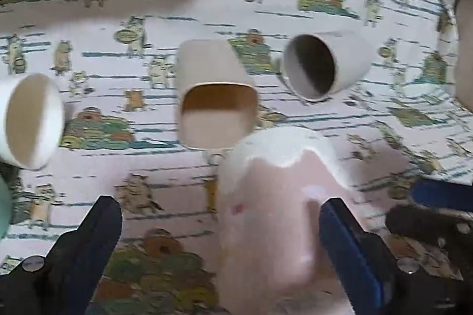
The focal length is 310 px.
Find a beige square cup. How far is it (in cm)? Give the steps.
Location: (217, 98)
Endpoints: (216, 39), (218, 149)
Size in pixels = sqrt((218 - 216)^2 + (149 - 39)^2) = 110 px
Real size ≈ 11.0 cm
Depth = focal length * real size / size in pixels = 310 * 11.0 / 110 = 31.0 cm
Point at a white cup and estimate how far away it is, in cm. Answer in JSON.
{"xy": [34, 116], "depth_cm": 25.3}
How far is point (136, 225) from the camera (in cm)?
20.5
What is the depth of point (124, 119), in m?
0.302
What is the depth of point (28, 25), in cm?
31.6
